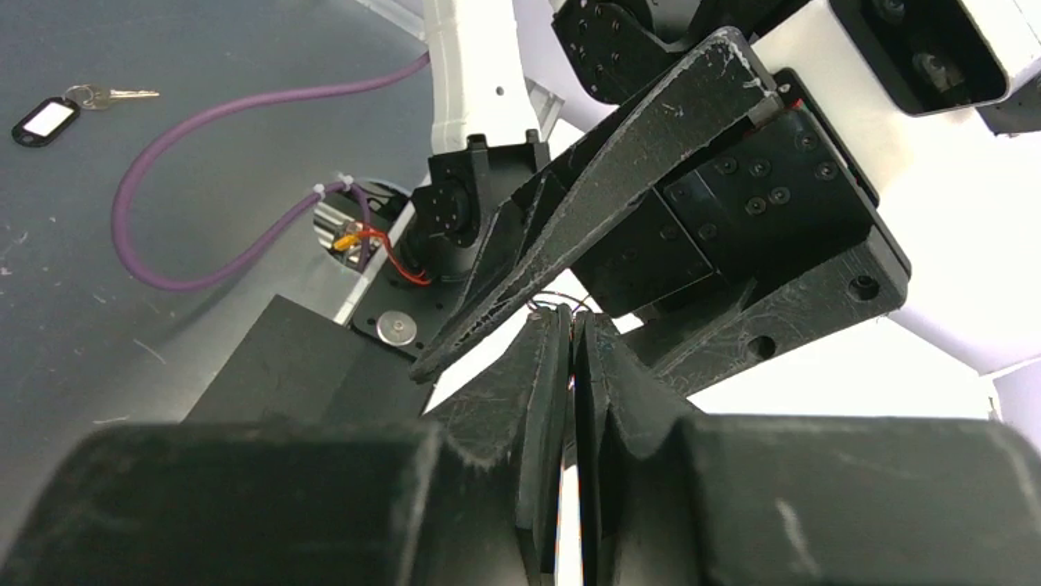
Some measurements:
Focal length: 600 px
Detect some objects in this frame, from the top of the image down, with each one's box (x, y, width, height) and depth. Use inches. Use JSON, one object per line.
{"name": "silver key", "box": [64, 85, 95, 26], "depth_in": 17.5}
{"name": "black key tag", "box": [11, 97, 69, 51], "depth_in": 16.2}

